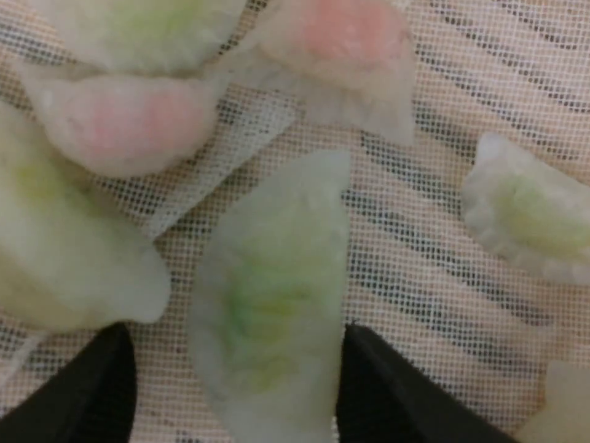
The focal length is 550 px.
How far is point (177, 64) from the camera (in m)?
0.12
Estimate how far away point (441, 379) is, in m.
0.13
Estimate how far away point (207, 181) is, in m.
0.12
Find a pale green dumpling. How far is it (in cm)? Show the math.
Location: (538, 217)
Opposite edges: (515, 266), (567, 175)
Size in the image = √((567 - 515)² + (266 - 175)²) = 105 px
Physical size ≈ 2.4 cm
Depth = focal length × physical size / size in the image = 550 × 2.4 / 105 = 12.6 cm
